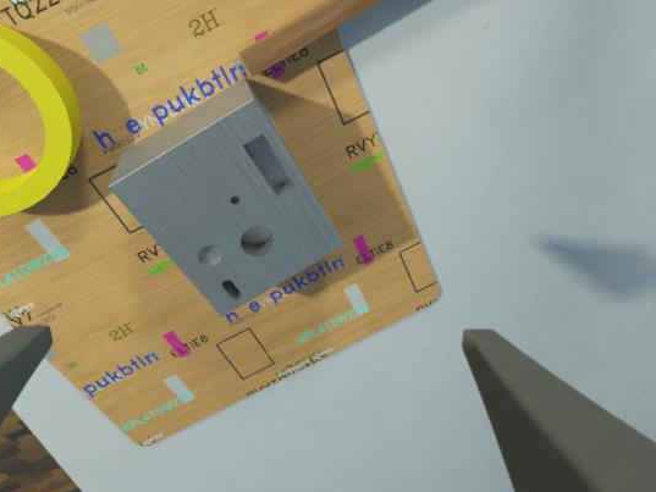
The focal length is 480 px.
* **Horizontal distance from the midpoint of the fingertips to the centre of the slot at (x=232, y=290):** 9.5 centimeters
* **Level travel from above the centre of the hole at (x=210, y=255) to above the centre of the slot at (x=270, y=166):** 6.1 centimeters
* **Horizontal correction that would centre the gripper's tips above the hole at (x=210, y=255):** 7.1 centimeters
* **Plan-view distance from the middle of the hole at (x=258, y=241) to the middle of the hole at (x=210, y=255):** 2.7 centimeters
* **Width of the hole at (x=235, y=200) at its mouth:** 0.5 centimeters
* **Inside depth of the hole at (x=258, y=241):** 1.4 centimeters
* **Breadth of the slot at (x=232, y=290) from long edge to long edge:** 0.6 centimeters
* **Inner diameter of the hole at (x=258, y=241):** 1.9 centimeters
